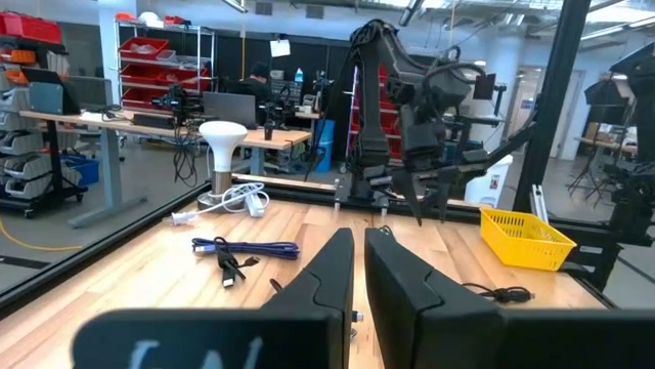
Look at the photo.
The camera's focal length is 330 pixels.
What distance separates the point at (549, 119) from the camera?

675 mm

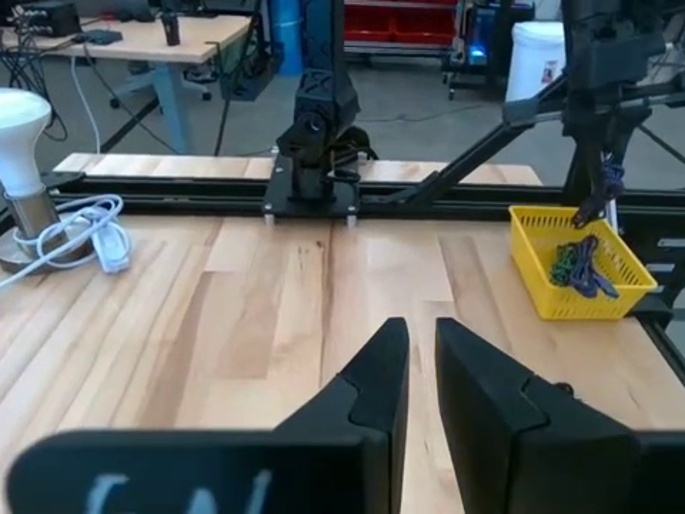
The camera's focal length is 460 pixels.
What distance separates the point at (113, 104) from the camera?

2867 mm

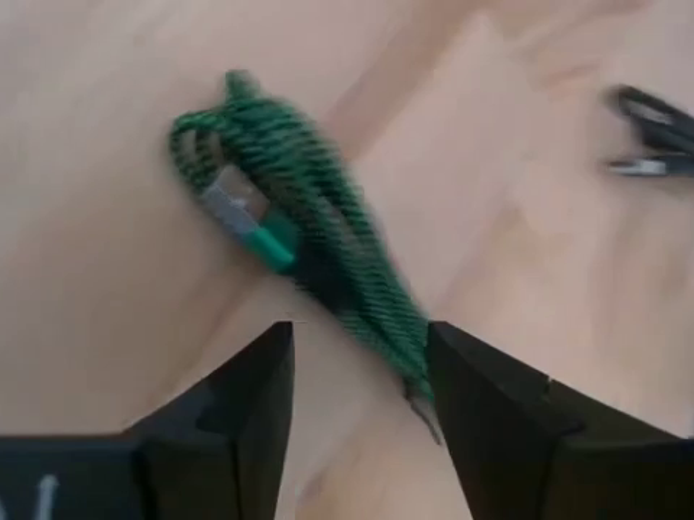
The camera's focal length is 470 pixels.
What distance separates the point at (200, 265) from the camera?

113 mm

